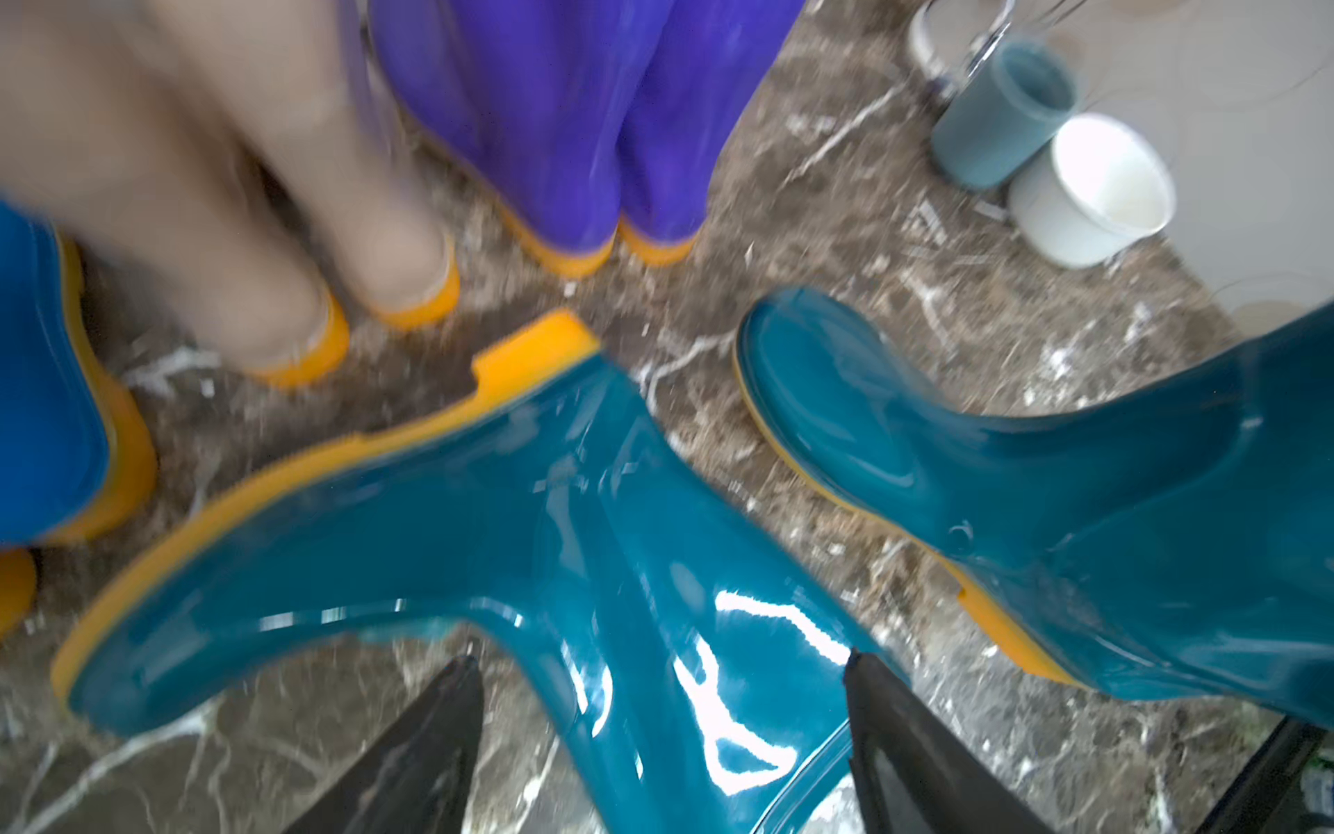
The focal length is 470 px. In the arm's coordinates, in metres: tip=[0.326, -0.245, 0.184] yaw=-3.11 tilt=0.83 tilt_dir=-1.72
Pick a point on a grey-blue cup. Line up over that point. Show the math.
Grey-blue cup: pixel (1016, 102)
Going straight down, the gripper lands at: (608, 632)
Error right in the image ≈ 0.286 m
Error up in the image ≈ 0.333 m
Image right, in the arm's axes = (cos(yaw), sin(yaw)) = (cos(-3.11), sin(-3.11)) = (-1.000, -0.032)
Image up, in the arm's axes = (-sin(yaw), cos(yaw)) = (0.032, -1.000)
Move = error right × image right + error up × image up = 0.286 × (-1.000, -0.032) + 0.333 × (0.032, -1.000) = (-0.275, -0.342) m
Goal = tip + move = (0.326, -0.245) + (-0.275, -0.342) = (0.051, -0.587) m
Length of the move = √((-0.275)² + (-0.342)²) = 0.439 m
Lined up before moving (within 0.02 m)? 0.439 ≥ 0.02, so no
